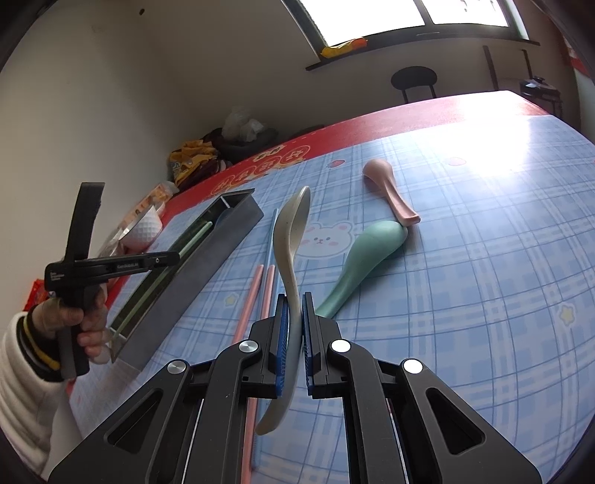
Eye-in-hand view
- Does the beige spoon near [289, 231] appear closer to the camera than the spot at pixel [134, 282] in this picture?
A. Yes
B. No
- A. Yes
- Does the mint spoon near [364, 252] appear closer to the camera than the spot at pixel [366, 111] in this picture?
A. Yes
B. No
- A. Yes
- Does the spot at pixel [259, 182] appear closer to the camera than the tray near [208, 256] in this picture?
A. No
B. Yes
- A. No
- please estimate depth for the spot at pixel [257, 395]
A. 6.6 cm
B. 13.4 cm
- A. 6.6 cm
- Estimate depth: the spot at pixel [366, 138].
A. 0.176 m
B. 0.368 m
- B. 0.368 m
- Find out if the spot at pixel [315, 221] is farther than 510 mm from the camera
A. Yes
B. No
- B. No
